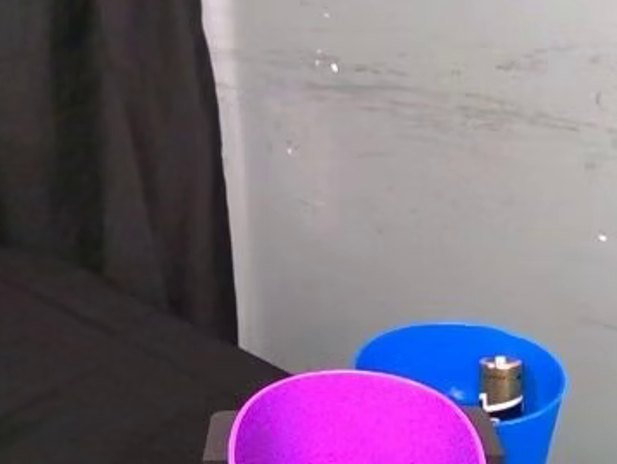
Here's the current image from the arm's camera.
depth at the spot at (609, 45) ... 569 millimetres
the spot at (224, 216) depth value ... 936 millimetres
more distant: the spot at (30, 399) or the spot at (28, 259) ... The spot at (28, 259)
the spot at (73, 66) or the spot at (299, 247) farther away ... The spot at (299, 247)
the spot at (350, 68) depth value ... 767 millimetres
